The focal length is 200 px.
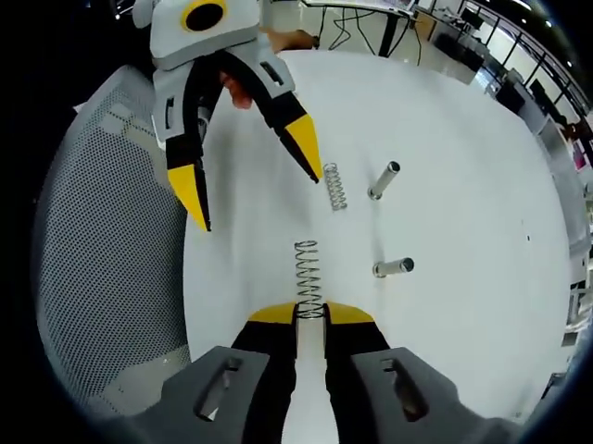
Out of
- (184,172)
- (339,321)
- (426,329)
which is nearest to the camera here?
(339,321)

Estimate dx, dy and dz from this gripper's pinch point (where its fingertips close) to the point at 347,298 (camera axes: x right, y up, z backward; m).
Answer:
(0.039, -0.014, -0.050)

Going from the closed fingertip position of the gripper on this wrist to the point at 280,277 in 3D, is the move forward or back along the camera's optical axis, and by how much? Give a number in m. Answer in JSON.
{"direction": "forward", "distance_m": 0.057}

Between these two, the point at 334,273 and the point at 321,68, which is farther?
the point at 321,68

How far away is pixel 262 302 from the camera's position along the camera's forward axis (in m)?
0.174

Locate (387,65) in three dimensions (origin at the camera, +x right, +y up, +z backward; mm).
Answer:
(199, 365, -322)

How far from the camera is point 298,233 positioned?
0.197 metres

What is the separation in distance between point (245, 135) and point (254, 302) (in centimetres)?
20.8

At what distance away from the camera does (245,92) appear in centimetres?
13.5

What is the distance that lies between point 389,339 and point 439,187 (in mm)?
200

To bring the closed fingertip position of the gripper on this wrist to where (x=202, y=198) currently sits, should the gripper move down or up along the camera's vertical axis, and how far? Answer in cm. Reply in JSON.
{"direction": "up", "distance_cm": 7.6}

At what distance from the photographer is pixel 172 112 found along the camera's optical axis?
3.76 inches

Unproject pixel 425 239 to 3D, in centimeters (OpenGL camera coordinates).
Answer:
(14.1, -2.2, -19.3)

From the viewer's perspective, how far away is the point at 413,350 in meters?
0.153

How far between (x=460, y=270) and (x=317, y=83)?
359 mm

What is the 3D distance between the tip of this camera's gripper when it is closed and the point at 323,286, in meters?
0.056

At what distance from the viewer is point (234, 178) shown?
21.8cm

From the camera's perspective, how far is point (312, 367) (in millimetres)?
152

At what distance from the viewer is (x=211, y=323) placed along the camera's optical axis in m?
0.166

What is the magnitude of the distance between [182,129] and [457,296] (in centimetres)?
31.4

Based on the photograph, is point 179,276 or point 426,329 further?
point 179,276

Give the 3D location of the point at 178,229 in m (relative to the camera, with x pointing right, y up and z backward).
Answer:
(-0.159, -0.013, -0.214)

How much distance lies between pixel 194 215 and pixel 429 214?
242 millimetres

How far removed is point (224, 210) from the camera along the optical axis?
0.673 ft

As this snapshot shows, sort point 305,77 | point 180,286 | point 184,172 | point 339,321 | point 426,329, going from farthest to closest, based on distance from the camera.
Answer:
point 305,77, point 180,286, point 426,329, point 184,172, point 339,321

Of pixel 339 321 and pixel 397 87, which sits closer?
pixel 339 321

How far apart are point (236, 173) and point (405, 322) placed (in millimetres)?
253
